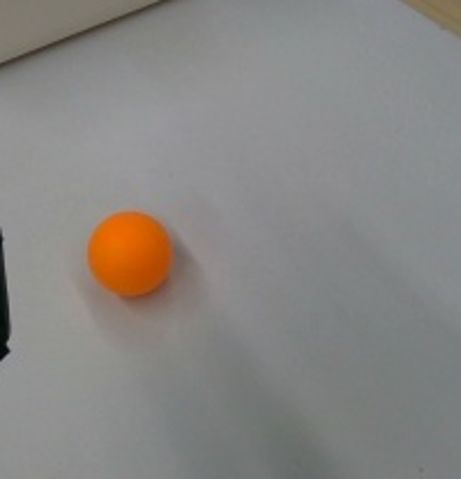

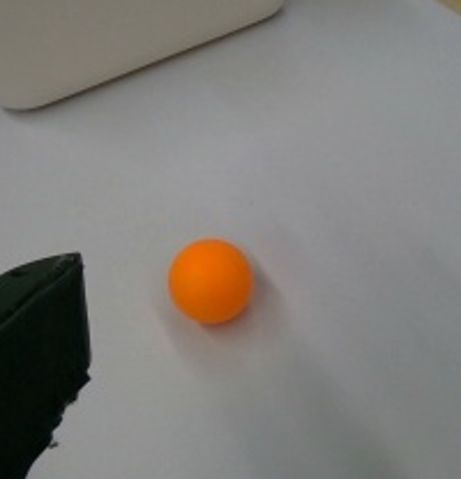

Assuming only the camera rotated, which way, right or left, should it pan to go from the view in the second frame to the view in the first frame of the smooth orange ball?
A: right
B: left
A
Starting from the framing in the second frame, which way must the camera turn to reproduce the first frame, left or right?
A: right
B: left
A
